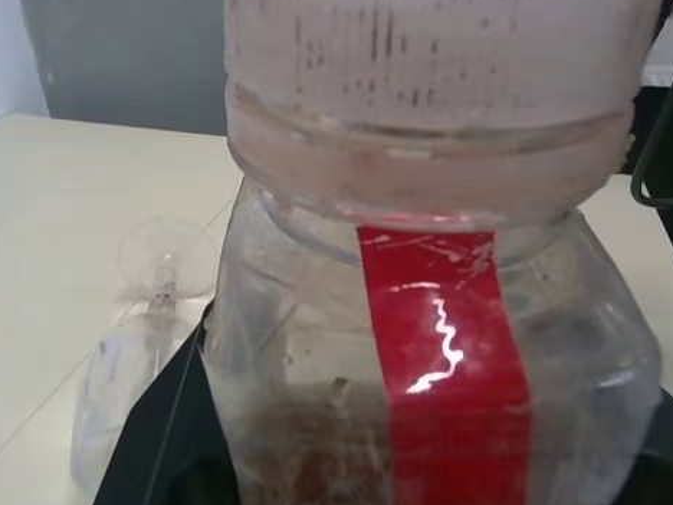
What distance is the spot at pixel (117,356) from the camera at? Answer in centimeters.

30.8 centimeters.

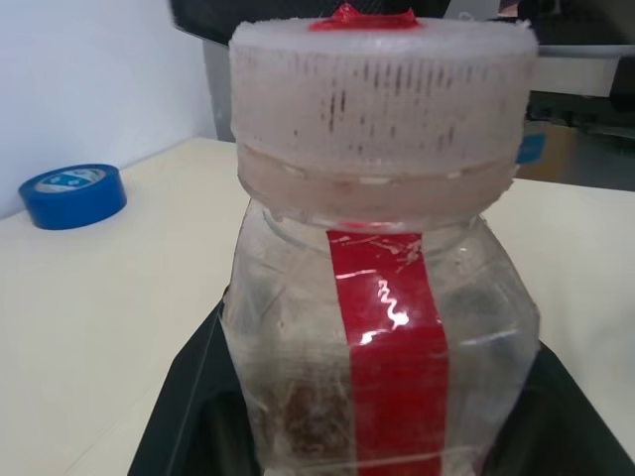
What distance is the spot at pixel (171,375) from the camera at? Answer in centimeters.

6.5 centimeters.

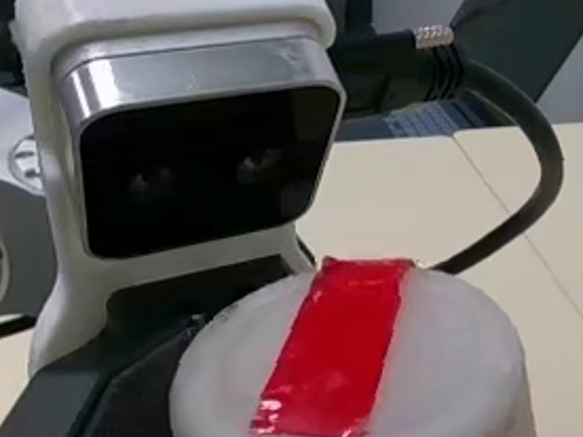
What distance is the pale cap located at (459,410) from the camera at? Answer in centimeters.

7.6 centimeters.

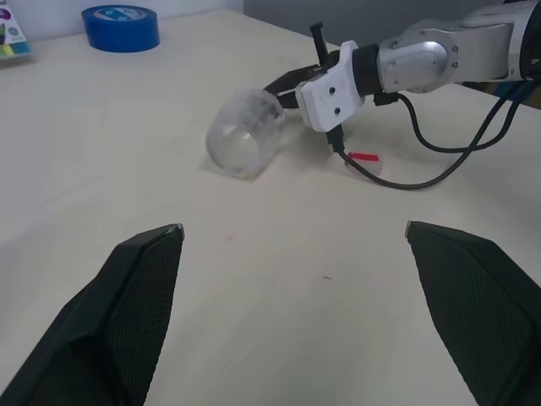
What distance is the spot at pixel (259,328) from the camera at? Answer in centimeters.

22.0 centimeters.

